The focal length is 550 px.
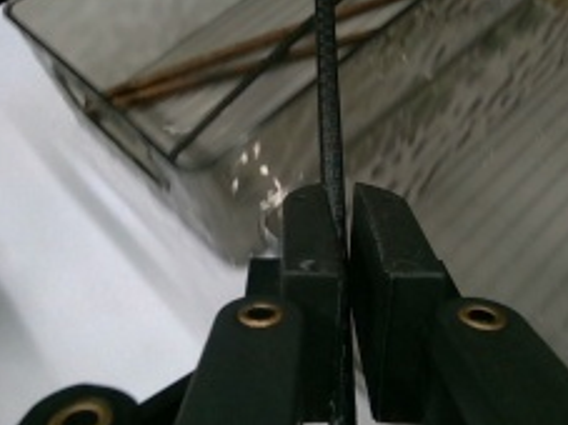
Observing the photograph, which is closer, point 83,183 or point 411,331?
point 411,331

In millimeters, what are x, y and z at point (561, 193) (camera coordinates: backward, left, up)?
(-241, -124, 9)

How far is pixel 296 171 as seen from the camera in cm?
21.8

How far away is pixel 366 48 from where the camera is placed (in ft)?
0.672

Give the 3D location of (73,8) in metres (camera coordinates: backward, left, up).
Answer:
(-0.277, 0.109, 0.106)

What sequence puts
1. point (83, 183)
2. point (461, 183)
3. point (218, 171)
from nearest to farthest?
point (218, 171) < point (461, 183) < point (83, 183)

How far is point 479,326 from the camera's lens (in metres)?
0.067

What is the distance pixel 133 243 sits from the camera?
10.32 inches

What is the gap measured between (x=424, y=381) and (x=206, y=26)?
1.012ft

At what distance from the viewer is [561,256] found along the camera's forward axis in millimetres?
226

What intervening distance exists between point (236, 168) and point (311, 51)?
14.5 centimetres

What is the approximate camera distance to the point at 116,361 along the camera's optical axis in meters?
0.231

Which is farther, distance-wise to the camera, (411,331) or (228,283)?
(228,283)

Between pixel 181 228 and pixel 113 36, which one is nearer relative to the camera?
pixel 181 228

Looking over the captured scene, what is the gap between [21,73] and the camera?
345 millimetres

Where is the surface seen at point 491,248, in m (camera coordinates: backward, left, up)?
(-0.232, -0.088, -0.015)

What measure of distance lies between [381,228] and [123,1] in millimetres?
263

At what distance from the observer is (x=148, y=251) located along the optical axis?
0.258m

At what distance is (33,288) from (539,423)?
249mm

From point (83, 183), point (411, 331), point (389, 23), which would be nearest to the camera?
point (411, 331)

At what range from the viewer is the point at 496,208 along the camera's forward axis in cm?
24.2

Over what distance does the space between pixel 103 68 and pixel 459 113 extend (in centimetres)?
19.9

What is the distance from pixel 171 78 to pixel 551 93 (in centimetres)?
20.6
